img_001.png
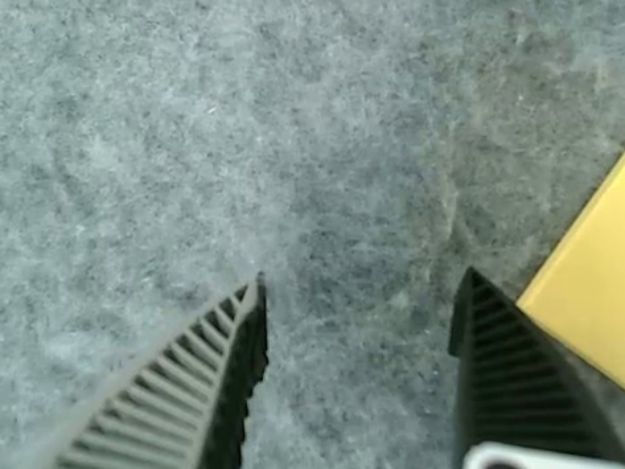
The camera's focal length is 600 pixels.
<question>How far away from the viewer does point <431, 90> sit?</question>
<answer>146 millimeters</answer>
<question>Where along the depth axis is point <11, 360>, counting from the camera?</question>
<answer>171 millimeters</answer>
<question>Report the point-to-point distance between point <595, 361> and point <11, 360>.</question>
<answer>154 millimeters</answer>
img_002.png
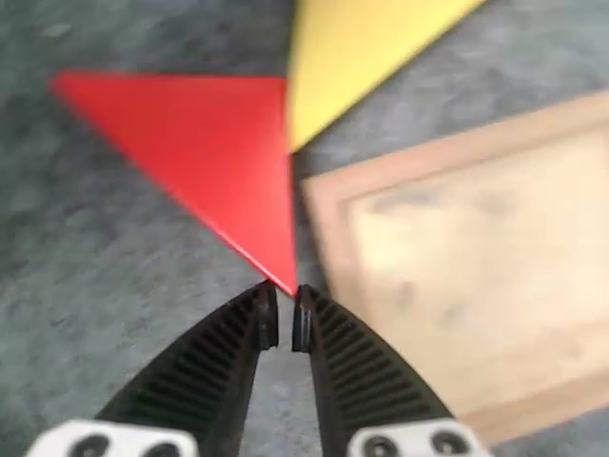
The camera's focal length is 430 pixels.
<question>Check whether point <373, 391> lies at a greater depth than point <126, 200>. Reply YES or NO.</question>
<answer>NO</answer>
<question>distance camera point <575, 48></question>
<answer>148 millimeters</answer>
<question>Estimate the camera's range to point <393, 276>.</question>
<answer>159 millimeters</answer>
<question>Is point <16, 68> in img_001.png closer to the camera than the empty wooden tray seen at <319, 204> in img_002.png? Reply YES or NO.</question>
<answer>NO</answer>
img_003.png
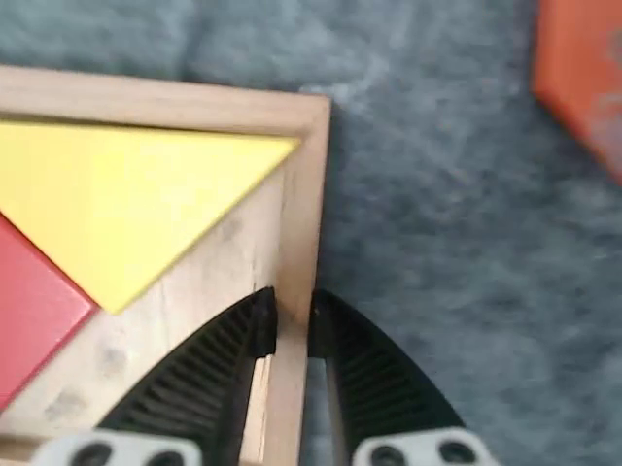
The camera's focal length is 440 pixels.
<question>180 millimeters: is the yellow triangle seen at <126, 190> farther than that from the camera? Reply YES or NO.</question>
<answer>NO</answer>
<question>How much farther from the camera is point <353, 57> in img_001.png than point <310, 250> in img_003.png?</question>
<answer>32 millimeters</answer>
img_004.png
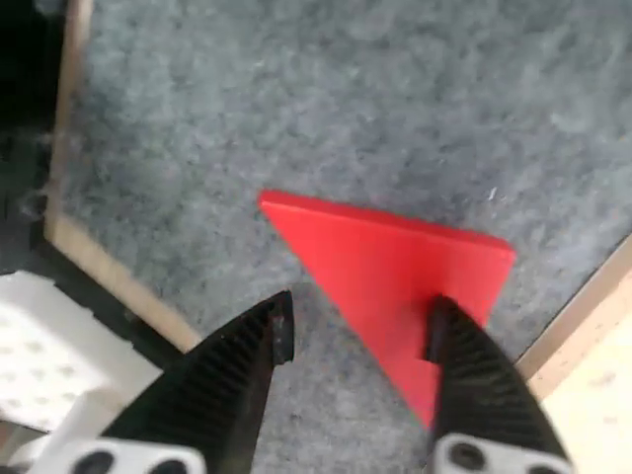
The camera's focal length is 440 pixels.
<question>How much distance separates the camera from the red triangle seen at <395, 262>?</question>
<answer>123 millimeters</answer>
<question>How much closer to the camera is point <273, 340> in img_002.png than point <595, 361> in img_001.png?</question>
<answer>21 millimeters</answer>
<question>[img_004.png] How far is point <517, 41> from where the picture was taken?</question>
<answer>102 millimeters</answer>
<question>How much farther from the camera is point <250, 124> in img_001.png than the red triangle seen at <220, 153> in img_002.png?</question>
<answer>31 millimeters</answer>
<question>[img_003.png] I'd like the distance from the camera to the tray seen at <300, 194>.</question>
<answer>112 millimeters</answer>
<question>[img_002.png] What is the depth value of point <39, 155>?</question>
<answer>135 millimeters</answer>
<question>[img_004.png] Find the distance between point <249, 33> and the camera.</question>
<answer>102 millimeters</answer>
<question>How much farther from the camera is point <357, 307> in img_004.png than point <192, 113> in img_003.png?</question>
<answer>25 millimeters</answer>
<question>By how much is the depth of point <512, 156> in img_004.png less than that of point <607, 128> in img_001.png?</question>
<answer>27 millimeters</answer>
